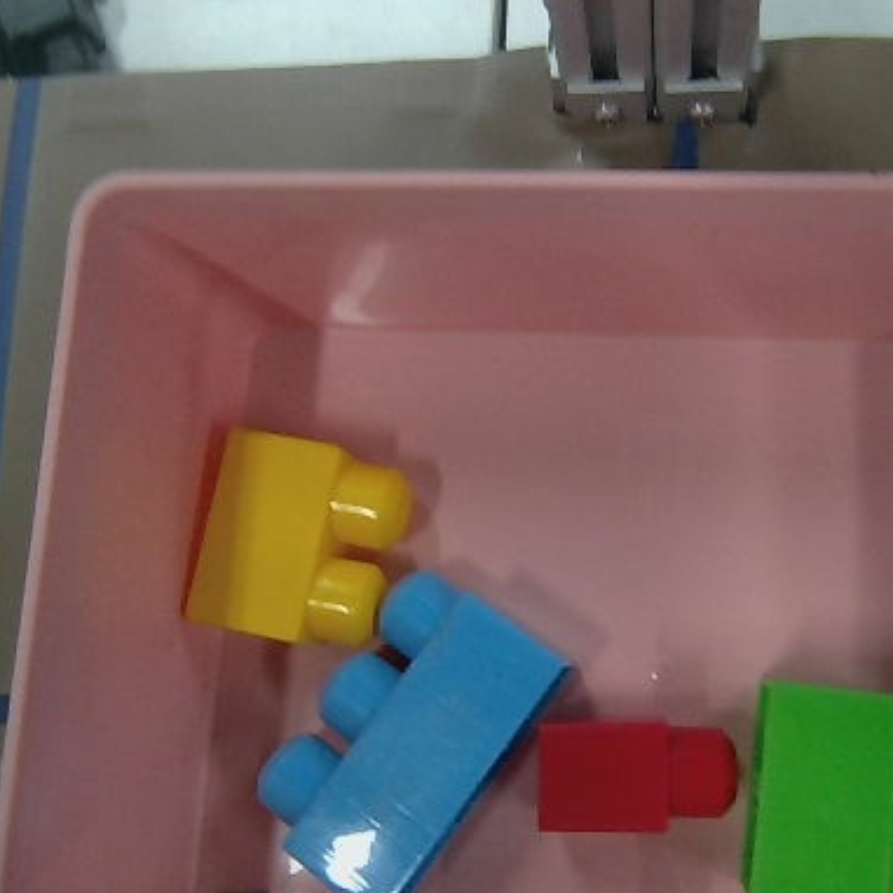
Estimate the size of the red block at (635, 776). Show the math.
True size ≈ 5.8 cm
Edge pixels: (540, 776), (737, 776)
Size in pixels = 737 − 540 = 197 px
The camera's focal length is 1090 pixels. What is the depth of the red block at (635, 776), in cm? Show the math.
Distance from the camera = focal length × true size / size in pixels = 1090 × 5.8 / 197 = 32.1 cm
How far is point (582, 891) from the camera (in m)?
0.35
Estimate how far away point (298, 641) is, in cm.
33.6
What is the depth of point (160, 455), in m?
0.33
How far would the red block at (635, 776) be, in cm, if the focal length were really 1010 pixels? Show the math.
Distance from the camera = focal length × true size / size in pixels = 1010 × 5.8 / 197 = 29.7 cm
